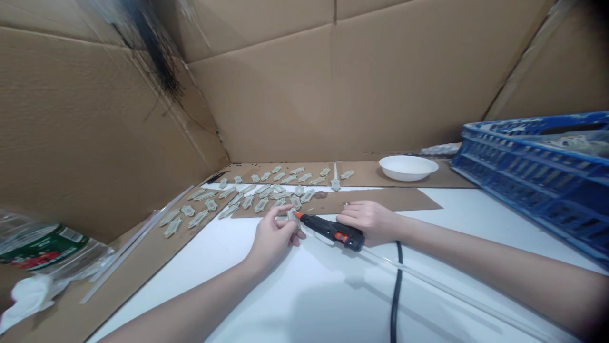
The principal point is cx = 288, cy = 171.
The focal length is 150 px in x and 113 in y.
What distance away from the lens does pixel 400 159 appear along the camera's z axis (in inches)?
15.41

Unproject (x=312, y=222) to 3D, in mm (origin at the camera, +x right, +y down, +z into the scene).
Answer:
(38, 109, 243)

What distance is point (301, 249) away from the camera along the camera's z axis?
0.25 m

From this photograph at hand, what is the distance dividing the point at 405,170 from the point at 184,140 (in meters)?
0.61

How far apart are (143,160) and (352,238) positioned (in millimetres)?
494

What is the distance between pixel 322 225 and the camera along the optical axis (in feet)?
0.75

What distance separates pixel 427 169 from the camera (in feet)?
1.15

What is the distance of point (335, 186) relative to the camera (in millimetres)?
398

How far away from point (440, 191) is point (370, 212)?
0.25 meters

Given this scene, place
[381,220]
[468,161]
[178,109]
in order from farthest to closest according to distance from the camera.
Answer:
[178,109] > [468,161] > [381,220]

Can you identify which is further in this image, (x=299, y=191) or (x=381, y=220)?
(x=299, y=191)

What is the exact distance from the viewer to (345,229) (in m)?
0.22

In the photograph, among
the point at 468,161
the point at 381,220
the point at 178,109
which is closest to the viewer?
the point at 381,220

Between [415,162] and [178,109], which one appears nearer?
[415,162]

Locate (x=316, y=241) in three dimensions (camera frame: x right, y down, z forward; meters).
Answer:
(0.048, 0.162, 0.263)

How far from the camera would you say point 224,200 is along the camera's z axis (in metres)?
0.41

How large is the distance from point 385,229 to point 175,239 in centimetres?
38.6

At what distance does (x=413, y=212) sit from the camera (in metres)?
0.28

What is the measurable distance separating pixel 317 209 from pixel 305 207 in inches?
1.06

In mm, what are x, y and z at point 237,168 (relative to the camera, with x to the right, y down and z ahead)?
(-207, -15, 611)

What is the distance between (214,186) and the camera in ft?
1.63

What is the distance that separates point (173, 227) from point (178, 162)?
0.798ft

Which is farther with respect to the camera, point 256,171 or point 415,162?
point 256,171
